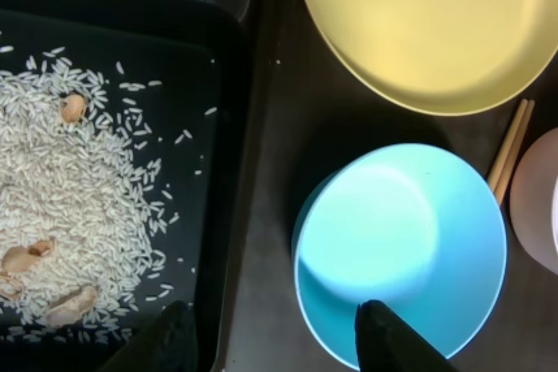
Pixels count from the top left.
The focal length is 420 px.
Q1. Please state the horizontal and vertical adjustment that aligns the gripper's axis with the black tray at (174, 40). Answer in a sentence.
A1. It needs 51 millimeters left and 37 millimeters up.

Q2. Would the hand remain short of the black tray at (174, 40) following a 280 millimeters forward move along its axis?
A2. no

